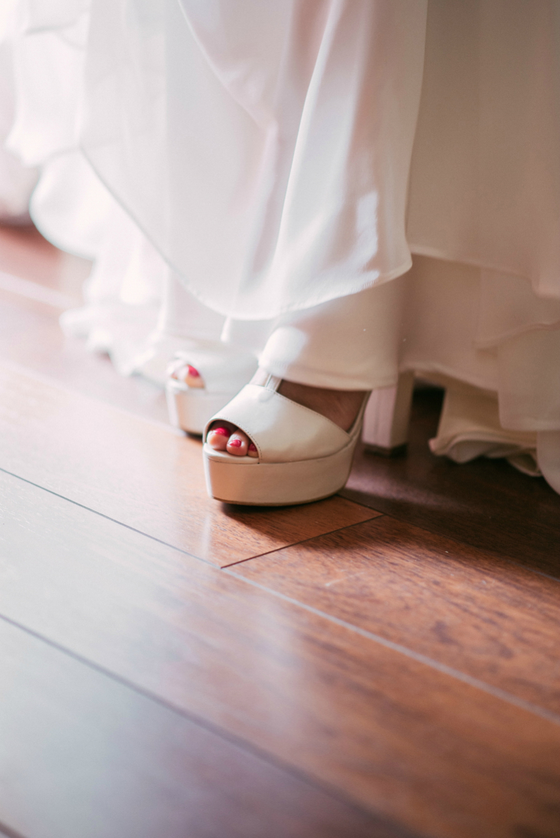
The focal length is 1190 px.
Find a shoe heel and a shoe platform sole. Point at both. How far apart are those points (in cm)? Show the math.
Shoe heel: at (389, 418), depth ≈ 119.1 cm
Shoe platform sole: at (275, 478), depth ≈ 103.9 cm
Offset in the image plane ≈ 12.4 cm
Depth offset = 119.1 - 103.9 = 15.2 cm
Straight-line distance = sqrt(offset in the image plane^2 + depth offset^2) = sqrt(12.4^2 + 15.2^2) = 19.6 cm
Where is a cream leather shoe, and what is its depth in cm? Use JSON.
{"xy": [280, 449], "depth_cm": 103.6}
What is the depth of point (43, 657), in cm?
81.1
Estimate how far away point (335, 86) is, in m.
1.01
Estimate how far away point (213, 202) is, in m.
1.15
